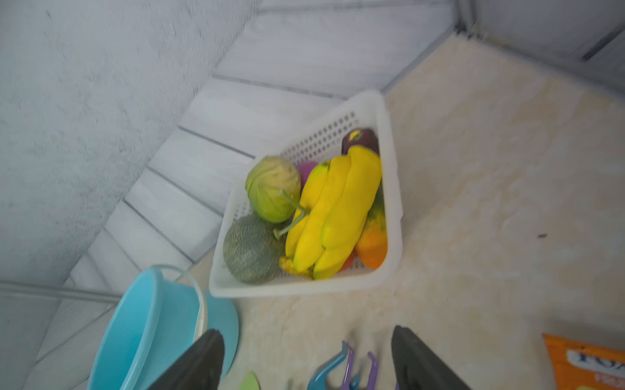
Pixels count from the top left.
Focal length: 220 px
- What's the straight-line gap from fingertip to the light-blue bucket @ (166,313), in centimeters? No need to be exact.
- Estimated at 33 centimeters.
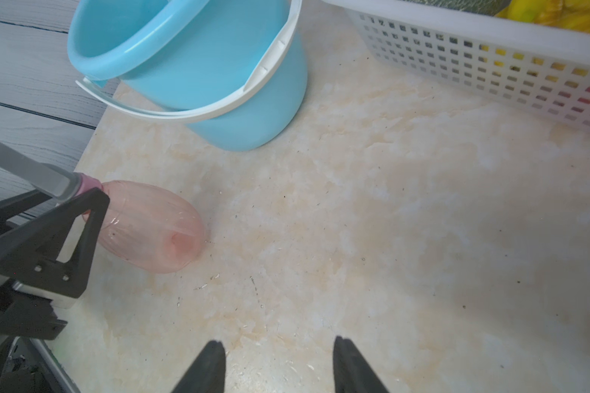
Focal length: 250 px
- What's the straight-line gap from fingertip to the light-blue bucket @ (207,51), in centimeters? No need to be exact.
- Estimated at 19 centimeters.
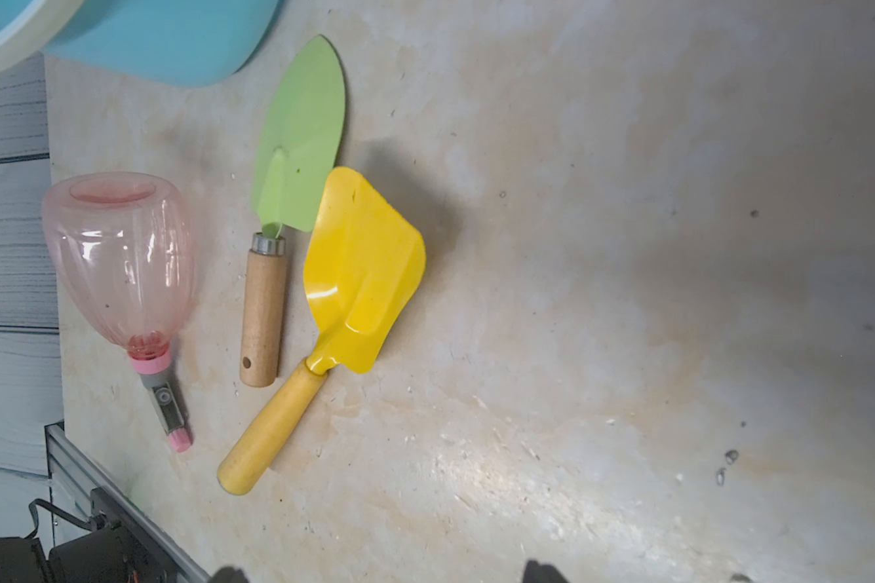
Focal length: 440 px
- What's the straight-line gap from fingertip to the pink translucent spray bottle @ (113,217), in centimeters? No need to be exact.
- Estimated at 27 centimeters.
